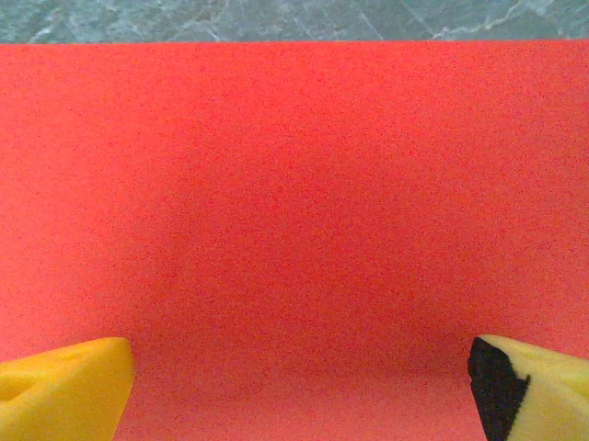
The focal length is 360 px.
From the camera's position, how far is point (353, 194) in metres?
0.09

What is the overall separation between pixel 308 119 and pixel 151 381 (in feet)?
0.27

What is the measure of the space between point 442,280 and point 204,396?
0.07 meters

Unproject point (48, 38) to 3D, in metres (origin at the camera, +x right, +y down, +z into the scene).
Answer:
(-0.060, -0.046, 0.090)

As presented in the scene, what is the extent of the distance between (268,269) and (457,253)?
0.05 metres

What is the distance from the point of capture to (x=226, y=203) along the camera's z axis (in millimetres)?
94

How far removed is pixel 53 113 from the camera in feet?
0.30

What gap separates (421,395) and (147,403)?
77mm

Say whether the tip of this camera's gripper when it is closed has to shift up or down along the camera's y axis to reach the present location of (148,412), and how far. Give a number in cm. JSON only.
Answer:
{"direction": "down", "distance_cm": 1.9}

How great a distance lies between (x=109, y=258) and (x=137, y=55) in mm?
53

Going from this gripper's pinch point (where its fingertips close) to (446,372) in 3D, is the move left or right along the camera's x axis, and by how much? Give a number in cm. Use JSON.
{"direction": "right", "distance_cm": 4.2}

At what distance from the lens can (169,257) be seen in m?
0.10

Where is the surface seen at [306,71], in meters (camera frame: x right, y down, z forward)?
(0.004, -0.038, 0.090)

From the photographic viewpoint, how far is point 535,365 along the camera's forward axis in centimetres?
7.1

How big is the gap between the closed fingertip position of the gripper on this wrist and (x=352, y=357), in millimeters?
17

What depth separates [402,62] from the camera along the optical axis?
0.09 meters

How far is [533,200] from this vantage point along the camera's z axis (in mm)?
94

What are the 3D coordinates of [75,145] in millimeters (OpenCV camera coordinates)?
(-56, -20, 93)

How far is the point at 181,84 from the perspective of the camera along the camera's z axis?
91 mm

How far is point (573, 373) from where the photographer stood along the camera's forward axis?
0.07 metres

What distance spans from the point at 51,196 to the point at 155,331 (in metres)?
0.04

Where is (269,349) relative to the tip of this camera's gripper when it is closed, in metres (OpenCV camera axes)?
(-0.007, 0.001, 0.006)
